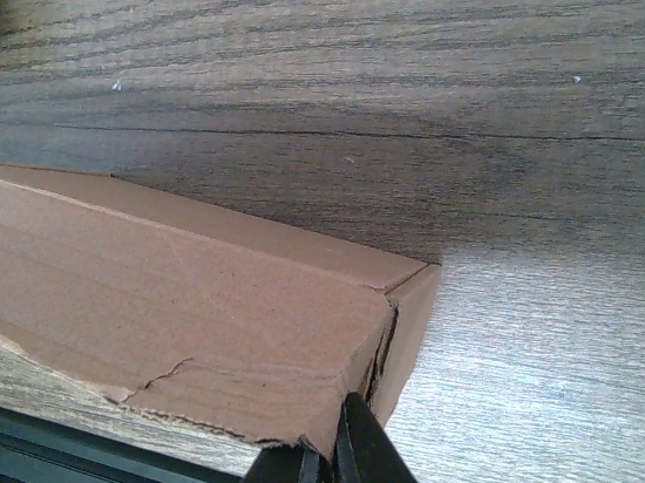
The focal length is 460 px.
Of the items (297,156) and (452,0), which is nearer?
(452,0)

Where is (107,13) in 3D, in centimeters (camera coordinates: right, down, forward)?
(-11.2, -11.8, 23.8)

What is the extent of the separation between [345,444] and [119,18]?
246 millimetres

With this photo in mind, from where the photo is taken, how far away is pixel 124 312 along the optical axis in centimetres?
9.4

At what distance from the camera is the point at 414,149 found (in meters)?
0.19

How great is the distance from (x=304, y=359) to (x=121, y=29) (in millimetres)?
223

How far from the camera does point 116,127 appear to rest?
24.3 cm

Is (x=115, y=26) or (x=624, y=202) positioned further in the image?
(x=115, y=26)

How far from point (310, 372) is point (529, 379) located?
0.452ft

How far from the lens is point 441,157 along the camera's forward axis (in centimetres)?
18.9

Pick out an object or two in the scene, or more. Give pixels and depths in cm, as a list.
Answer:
- box (182, 290): 10.1 cm

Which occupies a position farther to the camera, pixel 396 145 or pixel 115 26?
pixel 115 26

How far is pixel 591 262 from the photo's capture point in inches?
6.85

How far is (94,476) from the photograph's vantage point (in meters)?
0.27

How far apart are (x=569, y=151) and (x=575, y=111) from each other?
15 mm

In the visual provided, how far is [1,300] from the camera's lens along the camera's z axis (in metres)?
0.10

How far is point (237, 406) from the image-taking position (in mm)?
75

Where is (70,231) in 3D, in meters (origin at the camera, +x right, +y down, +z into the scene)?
(-0.064, -0.003, 0.116)
